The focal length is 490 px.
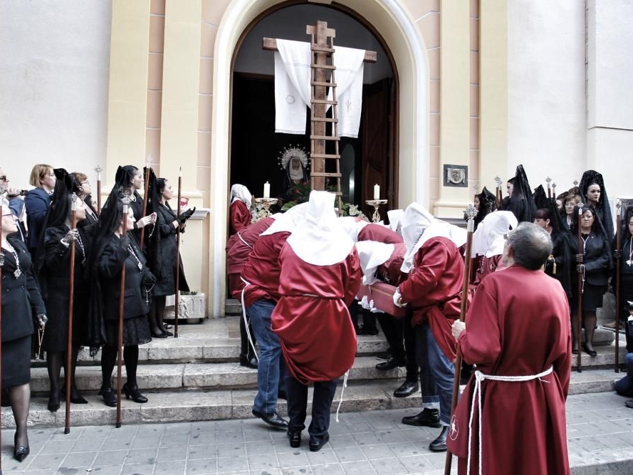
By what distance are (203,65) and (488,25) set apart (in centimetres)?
468

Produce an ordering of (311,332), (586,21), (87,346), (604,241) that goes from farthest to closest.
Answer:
(586,21), (604,241), (87,346), (311,332)

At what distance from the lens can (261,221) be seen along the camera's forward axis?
486 cm

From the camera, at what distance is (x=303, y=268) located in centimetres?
379

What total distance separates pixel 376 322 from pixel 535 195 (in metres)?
2.80

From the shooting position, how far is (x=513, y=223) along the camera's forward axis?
16.5ft

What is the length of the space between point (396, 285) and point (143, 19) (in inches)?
204

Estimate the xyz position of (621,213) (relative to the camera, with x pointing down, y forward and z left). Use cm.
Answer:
(-30, 619, -379)

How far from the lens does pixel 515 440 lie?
260 cm

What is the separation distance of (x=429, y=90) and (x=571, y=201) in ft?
9.24

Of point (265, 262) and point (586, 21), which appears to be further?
point (586, 21)

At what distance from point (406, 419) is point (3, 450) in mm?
3305

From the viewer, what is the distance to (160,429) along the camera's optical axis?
4253 mm

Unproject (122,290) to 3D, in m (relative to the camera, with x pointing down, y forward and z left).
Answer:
(0.45, 4.15, 1.65)

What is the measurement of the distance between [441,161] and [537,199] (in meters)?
1.69

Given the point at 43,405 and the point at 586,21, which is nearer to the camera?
the point at 43,405

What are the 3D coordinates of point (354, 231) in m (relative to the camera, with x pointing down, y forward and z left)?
(-0.06, 5.19, -0.40)

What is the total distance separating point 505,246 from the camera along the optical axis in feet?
9.01

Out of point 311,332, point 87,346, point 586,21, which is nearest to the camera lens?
point 311,332

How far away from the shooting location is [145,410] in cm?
435

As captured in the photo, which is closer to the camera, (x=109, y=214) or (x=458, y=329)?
(x=458, y=329)

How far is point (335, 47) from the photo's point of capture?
24.2 ft

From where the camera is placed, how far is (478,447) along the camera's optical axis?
2667mm
